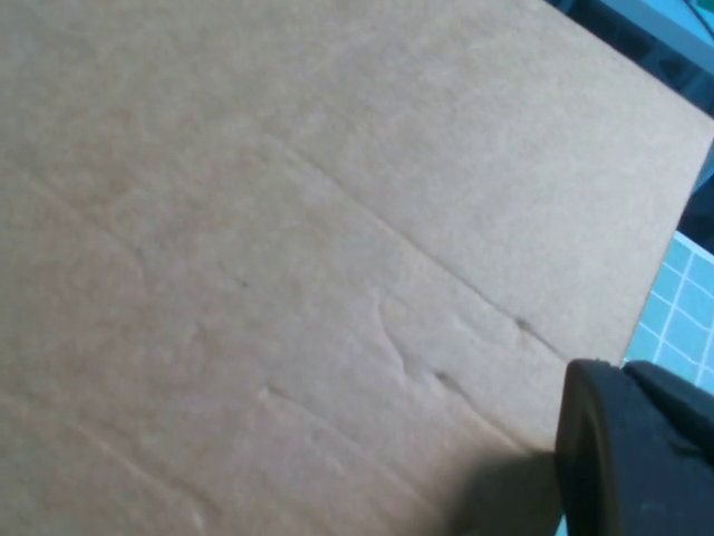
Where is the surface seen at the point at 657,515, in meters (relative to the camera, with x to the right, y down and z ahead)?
(0.032, 0.025, 0.072)

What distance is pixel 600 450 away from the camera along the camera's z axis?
87 millimetres

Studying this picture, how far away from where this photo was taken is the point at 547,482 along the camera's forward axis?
119mm

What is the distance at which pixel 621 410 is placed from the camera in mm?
97

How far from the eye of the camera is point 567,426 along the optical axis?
0.110m

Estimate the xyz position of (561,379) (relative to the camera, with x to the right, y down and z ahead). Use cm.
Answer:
(4.1, 2.0, 13.2)

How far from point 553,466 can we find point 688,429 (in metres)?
0.031

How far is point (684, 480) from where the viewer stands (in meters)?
0.079

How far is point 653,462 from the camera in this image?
84 millimetres

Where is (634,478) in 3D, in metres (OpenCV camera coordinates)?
(0.033, 0.024, 0.080)

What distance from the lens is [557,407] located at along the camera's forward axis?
0.421 feet

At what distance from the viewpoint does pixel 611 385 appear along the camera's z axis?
108 millimetres

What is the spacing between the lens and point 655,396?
103 mm
